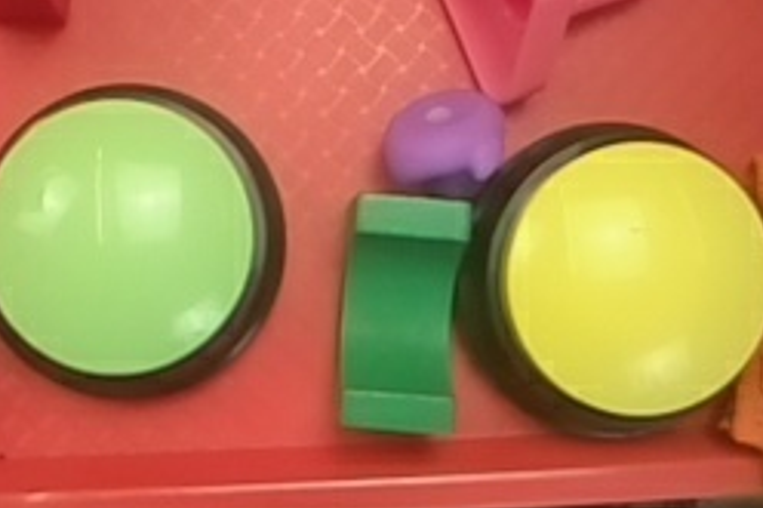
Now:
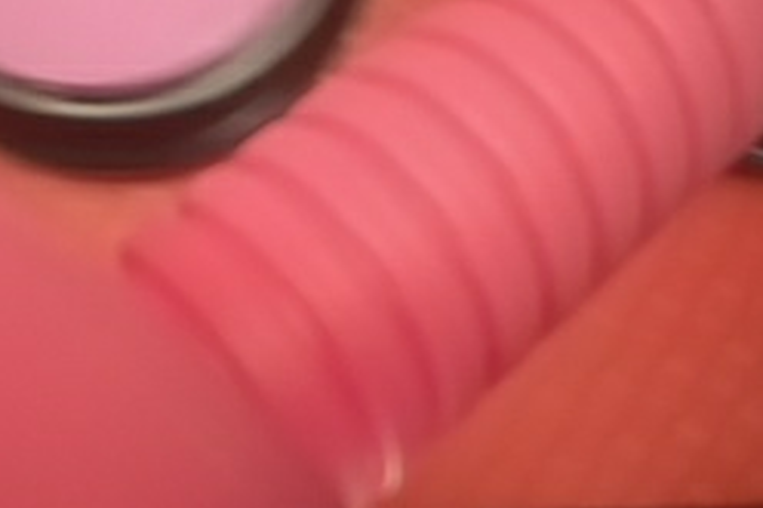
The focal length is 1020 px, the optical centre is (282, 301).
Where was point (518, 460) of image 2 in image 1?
[604, 48]
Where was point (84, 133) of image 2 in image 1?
out of view
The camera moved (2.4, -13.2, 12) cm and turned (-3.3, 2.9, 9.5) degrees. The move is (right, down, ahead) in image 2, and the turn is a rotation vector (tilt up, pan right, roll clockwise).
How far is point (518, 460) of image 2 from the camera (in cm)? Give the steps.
Same point in image 1: (604, 48)
Lens distortion: small
Without the rotation = (604, 48) rotated by (3.3, -2.9, -9.5) degrees = (502, -57)
Shift in y = -57 - 460 = -517 px
Pixels from centre = -57 - 301 = -358 px
Depth = (focal length · move down - pixels from centre · move ahead) / shift = (1020 · (-13.2) - (-358) · 12) / (-517) = (-13464 - (-4296)) / (-517) = -9168 / (-517) = 17.7 cm
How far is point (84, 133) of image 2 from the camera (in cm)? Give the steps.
Same point in image 1: out of view, so can't triangulate
Depth ≈ 15.5 cm
